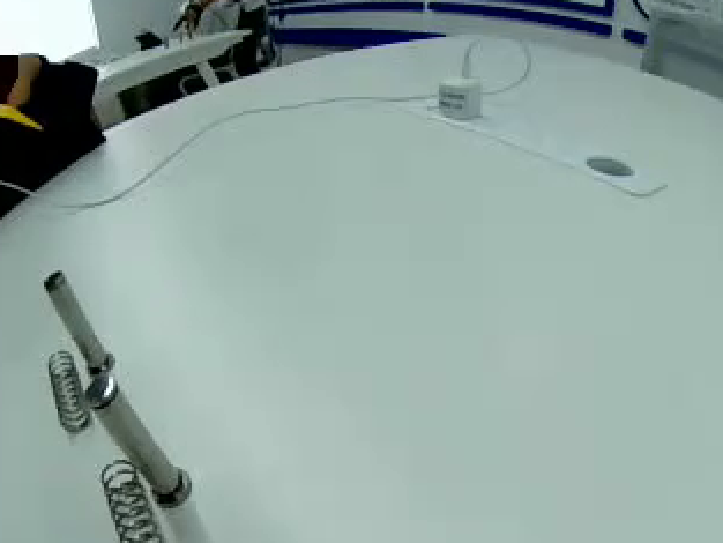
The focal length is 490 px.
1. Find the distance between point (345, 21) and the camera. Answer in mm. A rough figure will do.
3309 millimetres.
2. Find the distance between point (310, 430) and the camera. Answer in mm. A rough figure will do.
178 millimetres.
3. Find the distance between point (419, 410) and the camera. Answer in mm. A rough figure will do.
179 millimetres.
